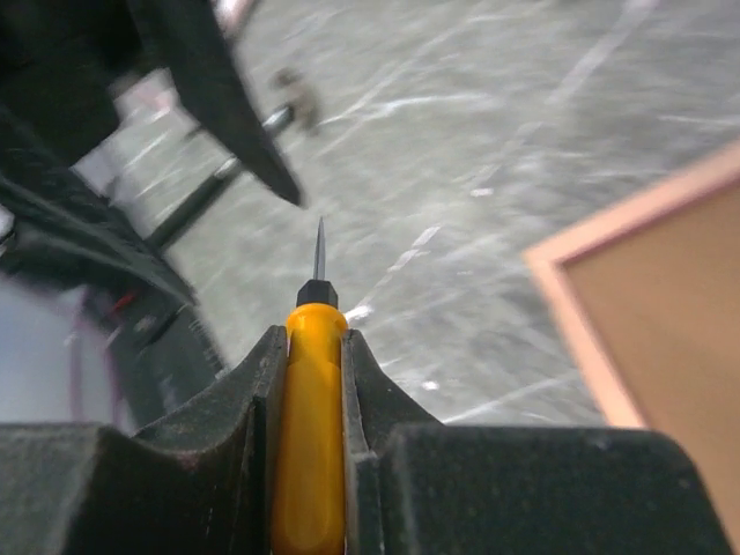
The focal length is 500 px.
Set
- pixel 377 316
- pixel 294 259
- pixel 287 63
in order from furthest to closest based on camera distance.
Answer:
pixel 287 63 → pixel 294 259 → pixel 377 316

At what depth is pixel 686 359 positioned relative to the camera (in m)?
0.276

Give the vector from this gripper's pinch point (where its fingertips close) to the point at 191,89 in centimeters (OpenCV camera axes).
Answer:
(-4.8, -8.5, 2.5)

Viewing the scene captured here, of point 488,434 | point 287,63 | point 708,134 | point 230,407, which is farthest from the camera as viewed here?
point 287,63

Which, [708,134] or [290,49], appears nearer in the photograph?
[708,134]

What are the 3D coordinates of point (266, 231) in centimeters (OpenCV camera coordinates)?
(-9.8, -4.3, 46.6)

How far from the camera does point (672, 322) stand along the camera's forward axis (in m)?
0.284

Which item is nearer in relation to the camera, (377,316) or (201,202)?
(377,316)

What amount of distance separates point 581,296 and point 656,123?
0.120 meters

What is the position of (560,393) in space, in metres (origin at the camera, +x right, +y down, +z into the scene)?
(0.114, 0.070, 0.310)

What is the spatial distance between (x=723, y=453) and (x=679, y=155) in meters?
0.170

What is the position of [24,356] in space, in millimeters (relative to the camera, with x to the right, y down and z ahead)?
(-449, 103, 619)

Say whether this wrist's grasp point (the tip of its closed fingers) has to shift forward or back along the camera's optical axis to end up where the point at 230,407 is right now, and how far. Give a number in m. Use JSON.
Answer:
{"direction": "back", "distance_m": 0.064}

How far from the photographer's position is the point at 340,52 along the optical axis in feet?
1.568

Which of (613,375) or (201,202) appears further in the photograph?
(201,202)

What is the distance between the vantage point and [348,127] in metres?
0.449

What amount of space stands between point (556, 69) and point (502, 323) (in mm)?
186

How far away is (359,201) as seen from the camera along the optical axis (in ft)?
1.384

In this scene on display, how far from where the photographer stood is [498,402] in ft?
1.069

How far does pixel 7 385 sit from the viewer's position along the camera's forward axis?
0.623 metres

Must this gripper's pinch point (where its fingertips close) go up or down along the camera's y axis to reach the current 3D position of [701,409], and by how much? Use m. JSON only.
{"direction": "down", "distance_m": 0.050}

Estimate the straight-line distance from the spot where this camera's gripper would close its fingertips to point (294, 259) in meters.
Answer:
0.299

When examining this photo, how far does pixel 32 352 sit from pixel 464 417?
1.854 feet

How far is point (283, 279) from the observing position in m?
0.441

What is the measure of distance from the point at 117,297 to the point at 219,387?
505mm

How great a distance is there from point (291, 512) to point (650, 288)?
0.268 metres

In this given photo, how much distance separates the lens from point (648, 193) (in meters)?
0.298
